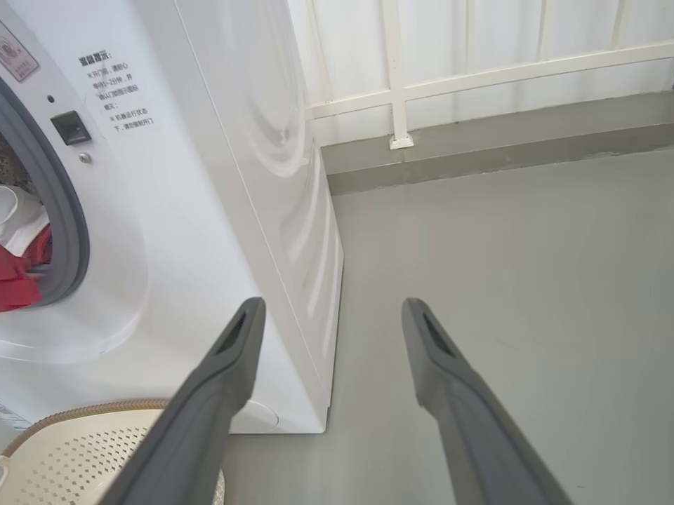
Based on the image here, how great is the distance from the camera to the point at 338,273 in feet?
2.27

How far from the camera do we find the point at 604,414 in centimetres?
43.8

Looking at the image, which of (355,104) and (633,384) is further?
(355,104)

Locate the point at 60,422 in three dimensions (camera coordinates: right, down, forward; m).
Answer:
(-0.374, 0.232, 0.443)

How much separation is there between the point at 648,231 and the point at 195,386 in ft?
2.81

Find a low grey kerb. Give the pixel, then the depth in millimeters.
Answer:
(505, 136), 953 millimeters

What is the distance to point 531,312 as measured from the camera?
58.1 centimetres

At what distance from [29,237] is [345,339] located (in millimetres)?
480

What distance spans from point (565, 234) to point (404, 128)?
0.51m

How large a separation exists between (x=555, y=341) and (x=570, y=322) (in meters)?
0.05

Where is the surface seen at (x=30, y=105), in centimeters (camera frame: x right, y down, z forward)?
(-22.1, -10.6, 23.2)

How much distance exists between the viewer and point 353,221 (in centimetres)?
90.0

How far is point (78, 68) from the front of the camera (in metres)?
0.20

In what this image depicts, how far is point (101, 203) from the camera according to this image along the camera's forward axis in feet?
0.92

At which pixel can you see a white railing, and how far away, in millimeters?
[393, 71], 926 millimeters

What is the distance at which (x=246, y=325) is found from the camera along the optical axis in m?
0.09

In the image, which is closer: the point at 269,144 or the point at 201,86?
the point at 201,86

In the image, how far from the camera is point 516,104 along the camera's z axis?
1.05 metres
